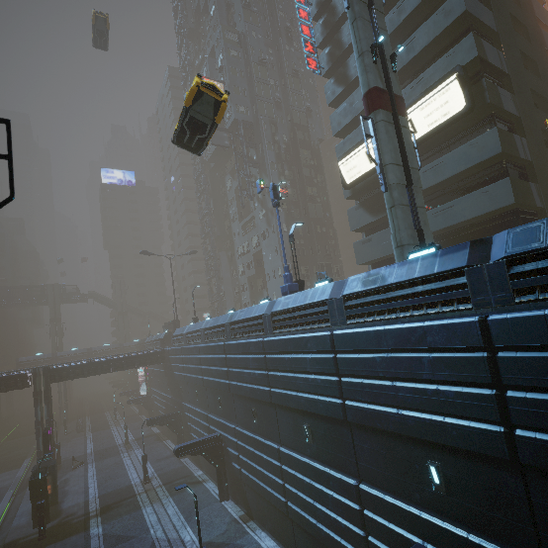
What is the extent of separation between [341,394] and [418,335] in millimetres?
4663

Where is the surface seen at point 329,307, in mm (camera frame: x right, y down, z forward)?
(2440, 1478, 13741)

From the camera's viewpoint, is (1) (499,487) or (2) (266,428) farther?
(2) (266,428)

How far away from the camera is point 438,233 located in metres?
22.2

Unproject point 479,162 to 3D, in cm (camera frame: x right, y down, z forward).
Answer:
(1206, -648, 1890)

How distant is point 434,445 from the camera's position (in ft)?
31.2

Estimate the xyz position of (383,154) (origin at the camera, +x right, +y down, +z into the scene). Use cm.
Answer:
(472, -511, 1393)

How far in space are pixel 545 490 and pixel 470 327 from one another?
401 centimetres

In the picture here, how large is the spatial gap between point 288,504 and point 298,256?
30804mm

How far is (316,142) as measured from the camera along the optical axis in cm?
5294

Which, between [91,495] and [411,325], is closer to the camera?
[411,325]

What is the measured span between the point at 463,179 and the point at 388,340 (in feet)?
51.5

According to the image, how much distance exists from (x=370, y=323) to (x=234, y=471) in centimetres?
1760

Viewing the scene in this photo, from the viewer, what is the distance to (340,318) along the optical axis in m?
13.2

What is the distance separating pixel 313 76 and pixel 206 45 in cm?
1938

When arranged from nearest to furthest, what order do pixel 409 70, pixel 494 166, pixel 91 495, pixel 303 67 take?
pixel 494 166 → pixel 409 70 → pixel 91 495 → pixel 303 67

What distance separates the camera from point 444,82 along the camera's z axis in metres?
19.8

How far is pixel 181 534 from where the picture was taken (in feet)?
65.9

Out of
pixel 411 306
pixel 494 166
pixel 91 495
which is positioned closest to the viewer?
pixel 411 306

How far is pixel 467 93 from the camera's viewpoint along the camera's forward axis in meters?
18.9

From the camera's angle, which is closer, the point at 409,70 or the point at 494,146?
the point at 494,146

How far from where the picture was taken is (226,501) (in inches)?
921

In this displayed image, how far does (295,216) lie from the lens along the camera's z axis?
47.3m
